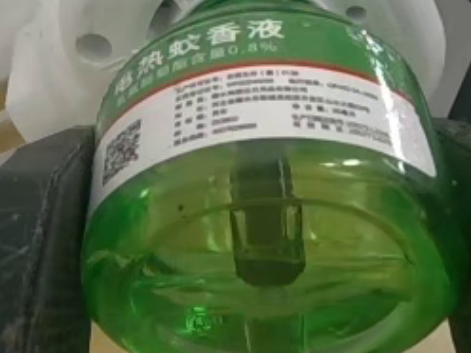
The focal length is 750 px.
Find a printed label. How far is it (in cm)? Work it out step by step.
Pixel: (244, 101)
Endpoints: (99, 142), (416, 112)
Span in pixels = sqrt((416 - 99)^2 + (142 - 112)^2) = 318 px
Physical span ≈ 3.5 cm
Depth = focal length * physical span / span in pixels = 750 * 3.5 / 318 = 8.3 cm
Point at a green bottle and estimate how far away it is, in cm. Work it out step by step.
Pixel: (223, 247)
Endpoints: (94, 185), (449, 185)
Span in pixels = 449 - 94 = 355 px
Physical span ≈ 3.6 cm
Depth = focal length * physical span / span in pixels = 750 * 3.6 / 355 = 7.6 cm
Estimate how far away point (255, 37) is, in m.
0.082
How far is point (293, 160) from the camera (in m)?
0.071
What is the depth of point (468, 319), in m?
0.080
